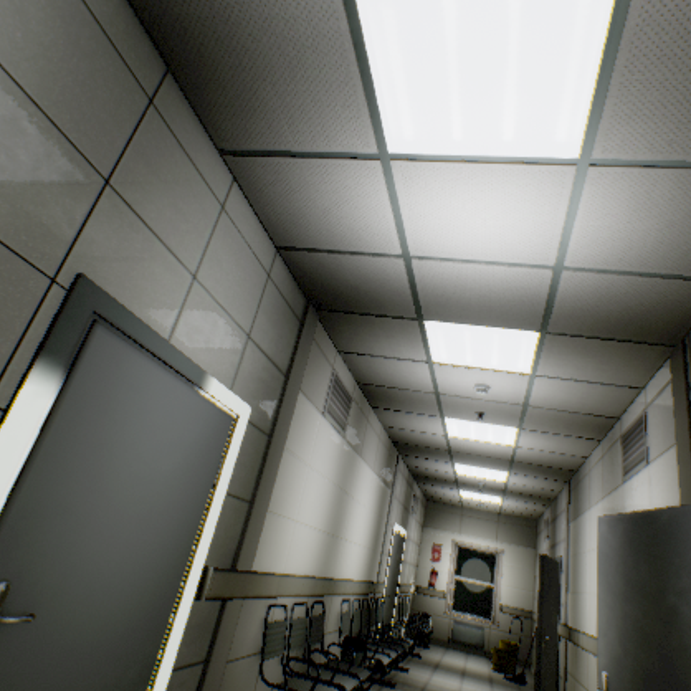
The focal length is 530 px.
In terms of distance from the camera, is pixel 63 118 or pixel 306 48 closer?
pixel 63 118

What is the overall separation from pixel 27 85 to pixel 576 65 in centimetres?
206

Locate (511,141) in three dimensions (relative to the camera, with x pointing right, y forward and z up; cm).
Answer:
(80, 241, 99)

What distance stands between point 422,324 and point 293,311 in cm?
113

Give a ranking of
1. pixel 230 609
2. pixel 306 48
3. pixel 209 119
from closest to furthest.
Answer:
pixel 306 48 < pixel 209 119 < pixel 230 609

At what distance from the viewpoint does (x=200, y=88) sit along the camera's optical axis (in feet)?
8.36

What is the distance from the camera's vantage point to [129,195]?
2.40 meters

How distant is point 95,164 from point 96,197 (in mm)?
136

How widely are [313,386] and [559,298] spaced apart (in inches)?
95.5

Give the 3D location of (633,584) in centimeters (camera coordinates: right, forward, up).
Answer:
(187, 353, -151)

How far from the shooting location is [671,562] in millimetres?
3176

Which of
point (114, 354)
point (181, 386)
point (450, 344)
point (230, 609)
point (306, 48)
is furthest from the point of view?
point (450, 344)

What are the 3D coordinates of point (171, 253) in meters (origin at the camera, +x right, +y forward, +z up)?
(-0.89, 2.75, 0.49)

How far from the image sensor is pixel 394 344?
5.16m

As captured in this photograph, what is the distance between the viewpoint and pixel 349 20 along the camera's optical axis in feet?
6.62

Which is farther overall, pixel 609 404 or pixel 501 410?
pixel 501 410

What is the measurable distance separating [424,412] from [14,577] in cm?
550

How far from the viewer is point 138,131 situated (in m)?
2.37

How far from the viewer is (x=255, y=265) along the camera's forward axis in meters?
3.65

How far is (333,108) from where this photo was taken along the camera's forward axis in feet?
8.10

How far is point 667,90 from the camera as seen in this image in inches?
77.3

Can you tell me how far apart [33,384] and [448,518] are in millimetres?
14512

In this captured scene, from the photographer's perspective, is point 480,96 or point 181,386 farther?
point 181,386
